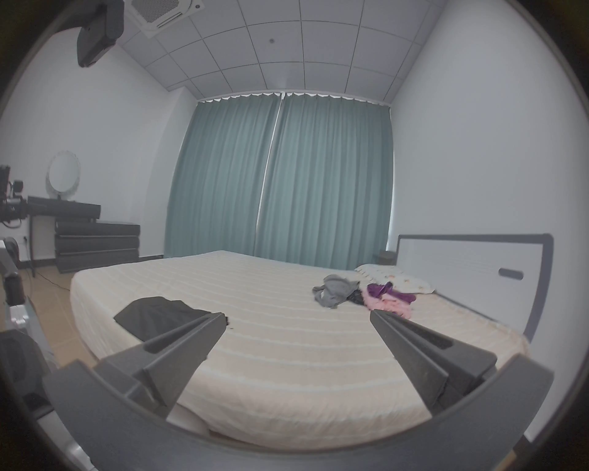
1. farther from camera: point (427, 311) than point (331, 222)?
no
2. farther from camera: point (211, 282) than point (403, 113)?
no
3. farther from camera: point (319, 312) than point (181, 253)?
no
4. Along the viewing direction, how far away is point (285, 140), in m?
1.97
5. Measure the straight-line distance from point (285, 140) to point (403, 113). I need it in m.
1.61
6. Please determine how far apart point (427, 311) and point (319, 312) are. I need it in m.
0.59
